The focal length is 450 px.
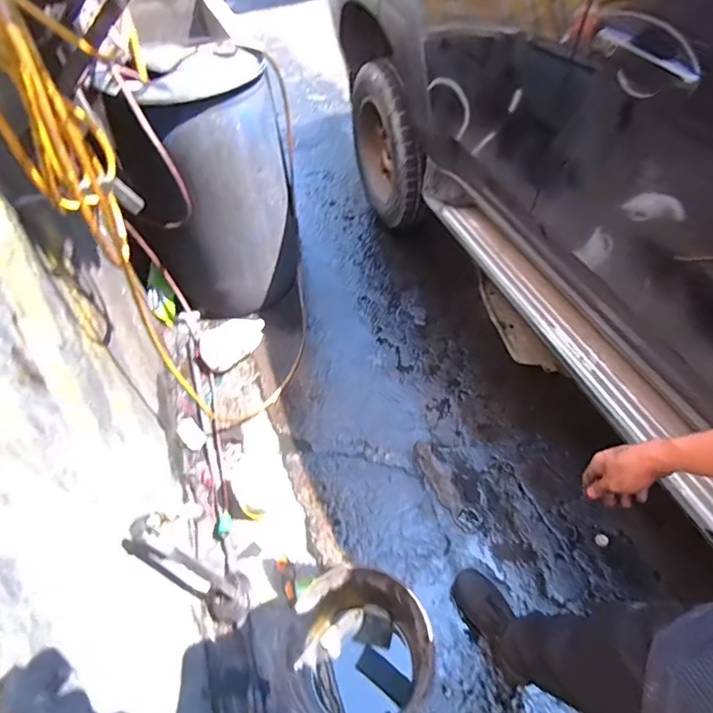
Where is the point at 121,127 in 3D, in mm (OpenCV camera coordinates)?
(-681, -665, 1314)

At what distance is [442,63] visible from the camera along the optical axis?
50.33 inches

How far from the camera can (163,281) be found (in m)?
1.725

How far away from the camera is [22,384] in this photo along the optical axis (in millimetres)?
699

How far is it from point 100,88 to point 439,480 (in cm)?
155.3

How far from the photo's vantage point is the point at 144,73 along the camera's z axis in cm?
146.7

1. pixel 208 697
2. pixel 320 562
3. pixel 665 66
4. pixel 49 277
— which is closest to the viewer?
pixel 665 66

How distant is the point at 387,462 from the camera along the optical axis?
148.2 cm

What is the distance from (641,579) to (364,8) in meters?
2.088

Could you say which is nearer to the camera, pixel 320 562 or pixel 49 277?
pixel 49 277

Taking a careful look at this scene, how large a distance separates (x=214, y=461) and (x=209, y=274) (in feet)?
2.314

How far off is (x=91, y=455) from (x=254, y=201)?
1.035 metres

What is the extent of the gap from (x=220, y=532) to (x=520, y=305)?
1.142m

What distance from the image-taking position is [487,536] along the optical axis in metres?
1.327

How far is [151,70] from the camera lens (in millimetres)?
1471

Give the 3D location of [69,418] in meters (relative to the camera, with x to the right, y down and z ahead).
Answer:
(-0.515, 0.111, 0.813)

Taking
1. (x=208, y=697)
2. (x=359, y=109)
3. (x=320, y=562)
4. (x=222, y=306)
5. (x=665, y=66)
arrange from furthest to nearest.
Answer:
(x=359, y=109)
(x=222, y=306)
(x=320, y=562)
(x=208, y=697)
(x=665, y=66)

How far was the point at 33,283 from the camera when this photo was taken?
0.842 m

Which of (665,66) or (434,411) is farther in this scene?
(434,411)

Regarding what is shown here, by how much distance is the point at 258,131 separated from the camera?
147.9 cm

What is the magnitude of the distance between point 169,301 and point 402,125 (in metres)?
1.117

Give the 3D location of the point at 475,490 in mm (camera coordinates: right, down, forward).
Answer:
(372, 419, 1412)

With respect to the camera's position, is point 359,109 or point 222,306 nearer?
point 222,306
